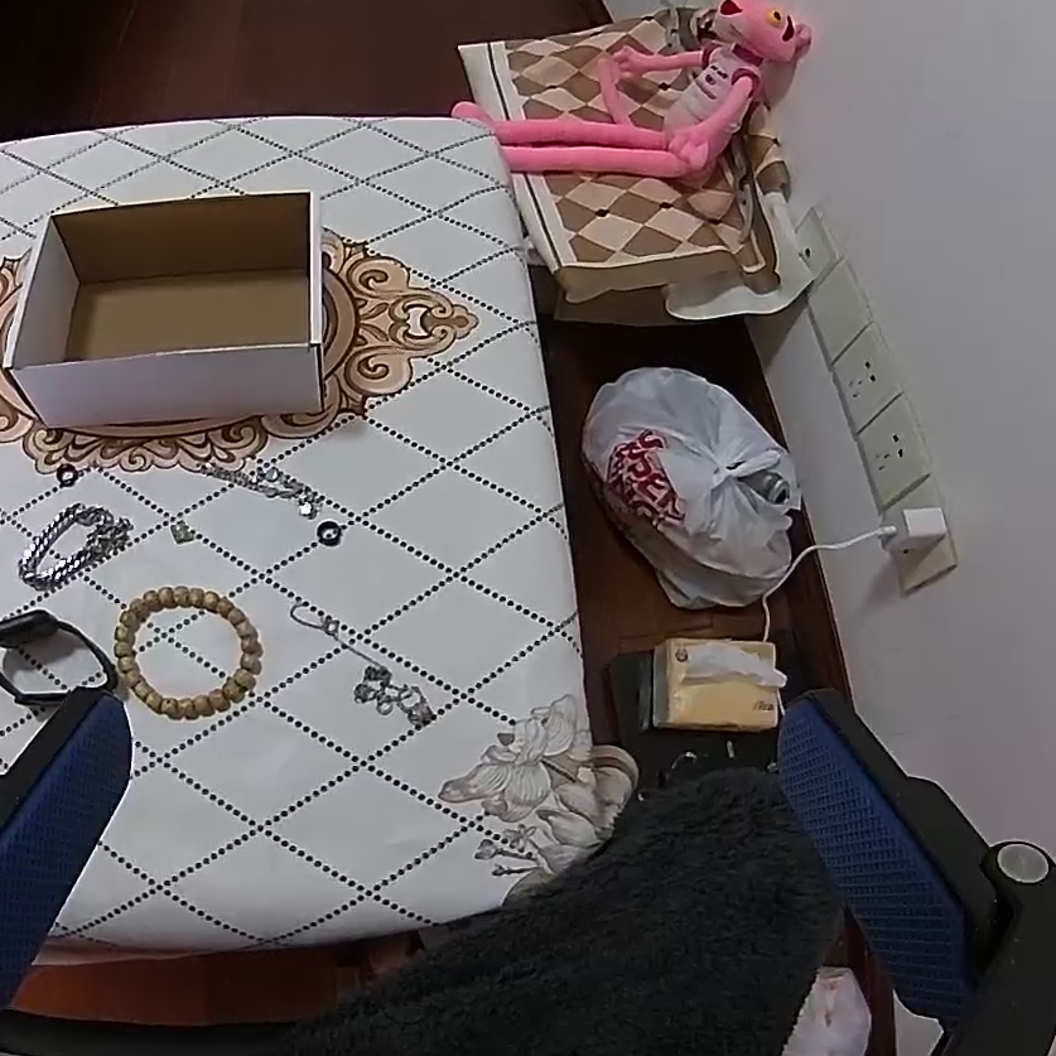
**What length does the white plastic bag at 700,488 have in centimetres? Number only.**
31.4

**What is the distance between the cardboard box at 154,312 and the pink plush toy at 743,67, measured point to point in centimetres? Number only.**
73.6

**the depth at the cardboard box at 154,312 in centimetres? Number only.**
48.2

